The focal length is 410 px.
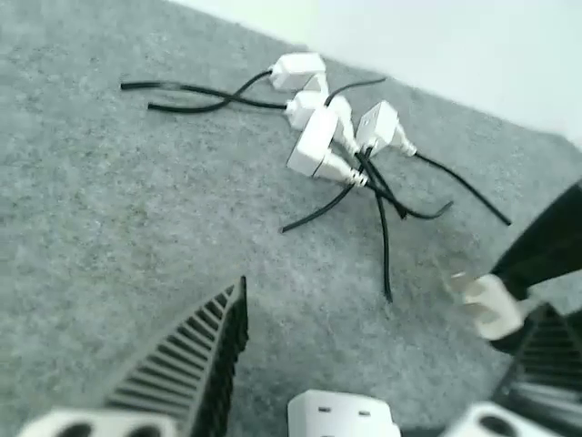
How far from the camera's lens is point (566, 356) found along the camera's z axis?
8.7 centimetres

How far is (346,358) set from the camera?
23.0 cm

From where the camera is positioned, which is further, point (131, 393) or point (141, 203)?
point (141, 203)

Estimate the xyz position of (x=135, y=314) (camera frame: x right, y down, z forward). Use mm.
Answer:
(-71, 44, 192)

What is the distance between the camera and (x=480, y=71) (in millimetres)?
525

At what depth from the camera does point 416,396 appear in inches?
9.27

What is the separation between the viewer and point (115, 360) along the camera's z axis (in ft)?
0.578

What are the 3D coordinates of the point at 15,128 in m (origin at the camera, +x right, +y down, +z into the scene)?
(-0.150, -0.050, 0.225)

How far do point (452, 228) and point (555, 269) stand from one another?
205 millimetres

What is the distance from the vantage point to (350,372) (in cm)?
22.6

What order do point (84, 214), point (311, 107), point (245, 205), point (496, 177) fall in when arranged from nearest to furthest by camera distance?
point (84, 214) → point (245, 205) → point (311, 107) → point (496, 177)

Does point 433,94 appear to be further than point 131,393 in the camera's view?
Yes

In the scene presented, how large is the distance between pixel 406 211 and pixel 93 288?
0.227 meters

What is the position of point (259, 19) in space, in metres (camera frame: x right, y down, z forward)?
(-0.030, -0.204, 0.420)

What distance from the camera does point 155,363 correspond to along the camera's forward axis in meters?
0.089

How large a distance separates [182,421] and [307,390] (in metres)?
0.142

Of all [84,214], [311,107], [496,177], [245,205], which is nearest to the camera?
[84,214]

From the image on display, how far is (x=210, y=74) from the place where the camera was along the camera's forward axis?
0.343m

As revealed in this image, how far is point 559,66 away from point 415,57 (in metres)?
0.215

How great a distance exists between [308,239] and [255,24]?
266 mm

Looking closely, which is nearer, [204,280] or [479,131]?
[204,280]

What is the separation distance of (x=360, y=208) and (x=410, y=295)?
0.251 ft

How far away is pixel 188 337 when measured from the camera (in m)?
0.098
